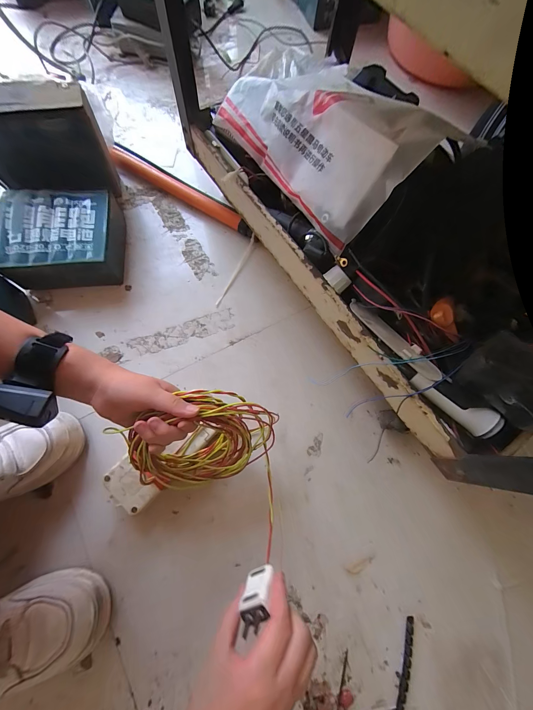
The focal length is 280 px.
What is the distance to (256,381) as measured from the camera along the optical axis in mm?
493

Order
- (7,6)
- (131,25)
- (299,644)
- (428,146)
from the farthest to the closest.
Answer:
(7,6), (131,25), (428,146), (299,644)

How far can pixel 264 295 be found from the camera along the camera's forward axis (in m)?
0.54

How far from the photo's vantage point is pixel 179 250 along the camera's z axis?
0.56m

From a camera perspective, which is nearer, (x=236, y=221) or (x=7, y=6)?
(x=236, y=221)

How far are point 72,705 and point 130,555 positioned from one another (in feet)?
0.55

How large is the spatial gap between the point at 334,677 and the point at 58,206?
821 mm

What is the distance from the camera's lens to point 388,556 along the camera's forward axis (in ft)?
1.35

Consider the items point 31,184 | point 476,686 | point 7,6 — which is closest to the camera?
point 476,686

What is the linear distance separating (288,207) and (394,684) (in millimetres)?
677

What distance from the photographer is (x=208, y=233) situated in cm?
57.6

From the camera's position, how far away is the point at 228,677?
229 millimetres

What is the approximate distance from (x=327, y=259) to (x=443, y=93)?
73.5cm

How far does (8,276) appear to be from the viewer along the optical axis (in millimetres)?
466

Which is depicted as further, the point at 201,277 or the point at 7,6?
the point at 7,6

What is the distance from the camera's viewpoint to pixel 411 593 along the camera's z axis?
0.40 metres

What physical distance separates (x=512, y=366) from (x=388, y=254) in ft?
0.60

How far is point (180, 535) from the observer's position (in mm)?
413

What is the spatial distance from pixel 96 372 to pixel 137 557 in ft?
0.96

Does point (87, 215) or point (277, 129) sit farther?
point (87, 215)

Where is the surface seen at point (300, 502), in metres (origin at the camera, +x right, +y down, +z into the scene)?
(0.052, 0.230, 0.428)

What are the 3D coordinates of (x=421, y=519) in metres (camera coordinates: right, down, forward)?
(0.240, 0.255, 0.429)

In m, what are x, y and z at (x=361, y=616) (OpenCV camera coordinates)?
(0.132, 0.365, 0.386)
